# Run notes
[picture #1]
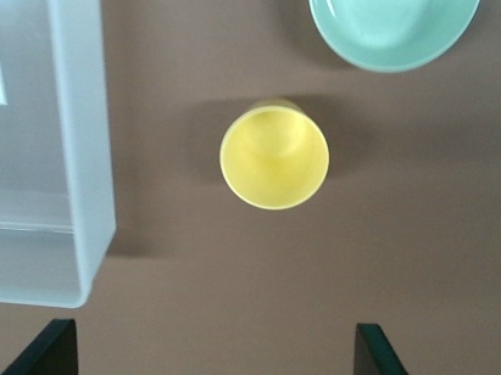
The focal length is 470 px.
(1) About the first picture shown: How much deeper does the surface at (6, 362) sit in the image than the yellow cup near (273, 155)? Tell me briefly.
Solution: 11.3 centimetres behind.
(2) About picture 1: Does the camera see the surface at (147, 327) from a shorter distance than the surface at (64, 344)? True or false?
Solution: false
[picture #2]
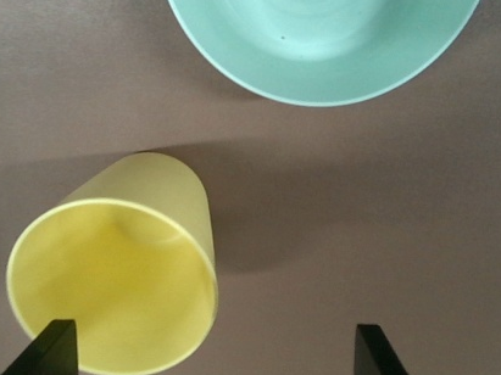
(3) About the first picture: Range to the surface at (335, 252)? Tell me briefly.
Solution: Depth: 45.0 centimetres.
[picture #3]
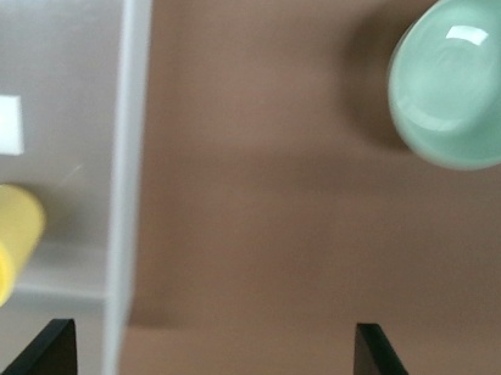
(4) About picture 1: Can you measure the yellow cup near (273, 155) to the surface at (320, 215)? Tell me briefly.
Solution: Estimated: 7.4 centimetres.
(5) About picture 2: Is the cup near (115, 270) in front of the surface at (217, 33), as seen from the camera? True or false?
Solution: false
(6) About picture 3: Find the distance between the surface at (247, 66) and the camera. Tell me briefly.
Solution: 34.4 centimetres from the camera.
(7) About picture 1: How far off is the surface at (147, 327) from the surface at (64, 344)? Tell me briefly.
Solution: Close to 37.1 centimetres.
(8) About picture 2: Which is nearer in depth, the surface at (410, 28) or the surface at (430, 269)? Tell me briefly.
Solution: Going with the surface at (410, 28).
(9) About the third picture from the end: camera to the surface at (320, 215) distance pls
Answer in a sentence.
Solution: The camera is 43.7 centimetres from the surface at (320, 215).
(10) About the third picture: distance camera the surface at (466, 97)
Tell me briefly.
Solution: Close to 35.4 centimetres.
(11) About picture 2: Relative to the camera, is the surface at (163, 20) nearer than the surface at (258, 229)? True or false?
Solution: true
